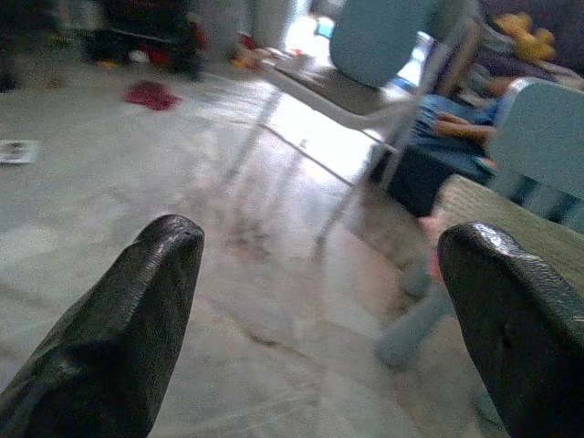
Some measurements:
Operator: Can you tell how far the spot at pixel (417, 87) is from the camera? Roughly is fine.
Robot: about 43 in
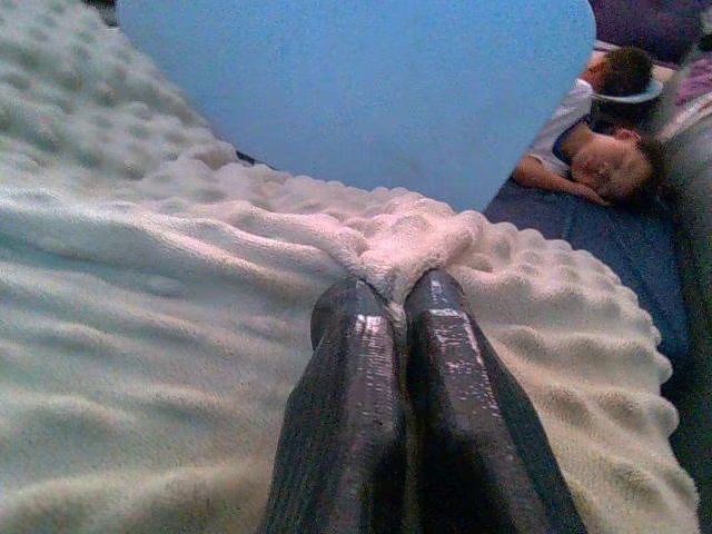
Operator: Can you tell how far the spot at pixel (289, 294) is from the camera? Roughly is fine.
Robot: about 4 in
